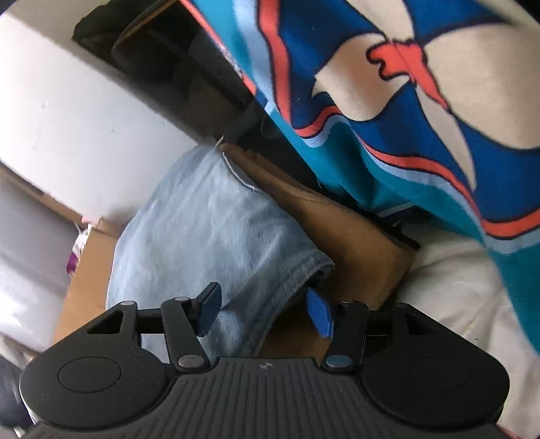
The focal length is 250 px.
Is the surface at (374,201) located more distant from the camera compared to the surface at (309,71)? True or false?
True

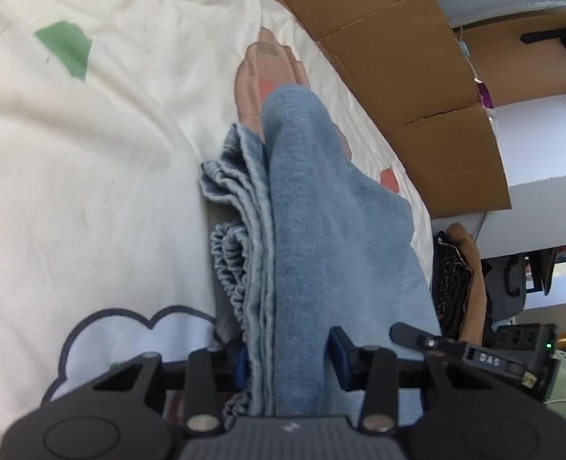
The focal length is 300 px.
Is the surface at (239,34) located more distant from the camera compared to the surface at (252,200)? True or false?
True

